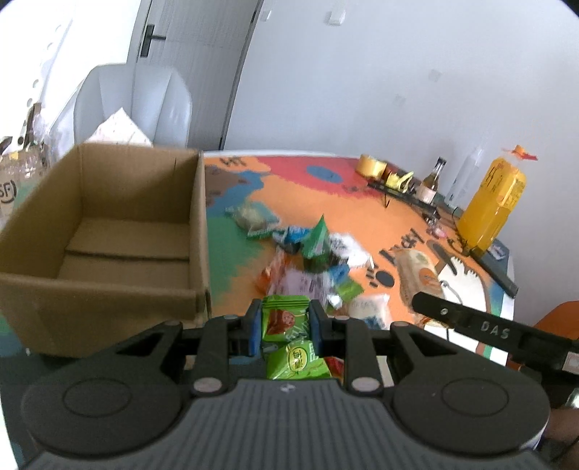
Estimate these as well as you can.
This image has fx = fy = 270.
Operator: Please tell me the depth of the small brown bottle @ 430,183 as seen from the camera. Give it in cm.
Robot: 65.9 centimetres
Operator: The tape roll @ 370,166 nearer to the lens than the grey chair @ 134,109?
Robot: yes
Operator: What is the depth value of the tall yellow bottle @ 493,208, in cm?
Robot: 51.2 centimetres
Operator: Which is closer to the camera if you compare the open cardboard box @ 109,231 and the green snack packet @ 284,320?
Robot: the green snack packet
Operator: how far apart the small brown bottle @ 430,183 and the open cardboard box @ 109,231
Give it in cm.
Robot: 73.6 centimetres
